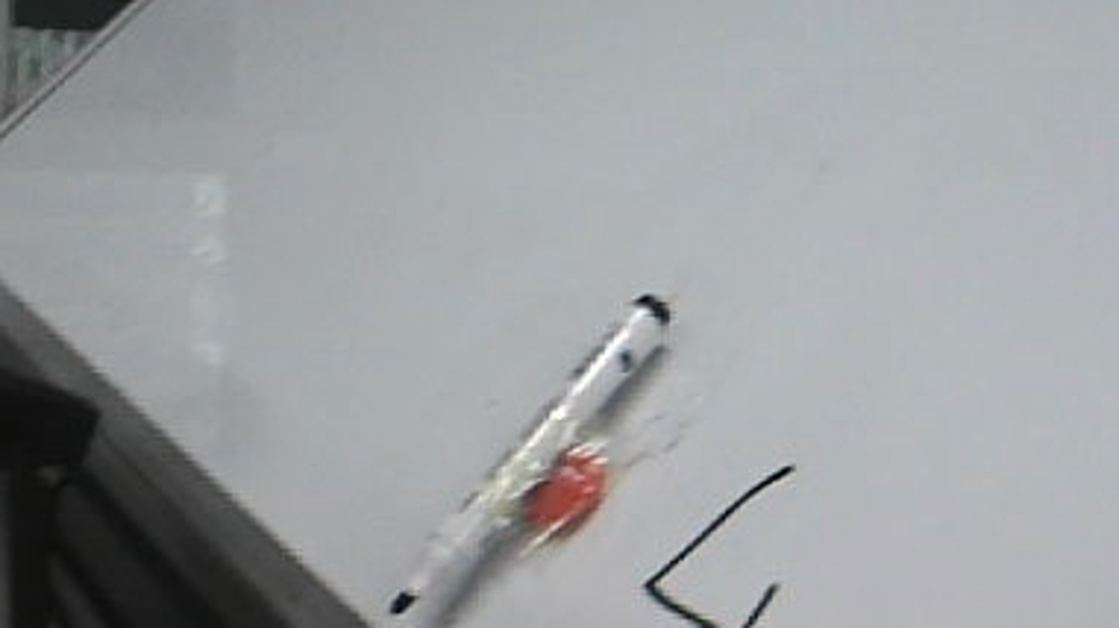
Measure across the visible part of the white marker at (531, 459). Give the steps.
Physical size ≈ 13.3 cm
Edge pixels: (401, 612), (665, 305)
Size in the image = √((665 − 401)² + (612 − 305)²) = 405 px
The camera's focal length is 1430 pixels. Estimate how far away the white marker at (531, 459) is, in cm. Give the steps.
Distance = focal length × physical size / size in the image = 1430 × 13.3 / 405 = 47.0 cm
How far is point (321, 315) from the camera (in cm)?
60.2
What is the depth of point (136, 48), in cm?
87.8
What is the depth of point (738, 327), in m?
0.47
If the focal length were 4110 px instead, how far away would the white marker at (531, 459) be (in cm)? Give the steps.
Distance = focal length × physical size / size in the image = 4110 × 13.3 / 405 = 135.0 cm
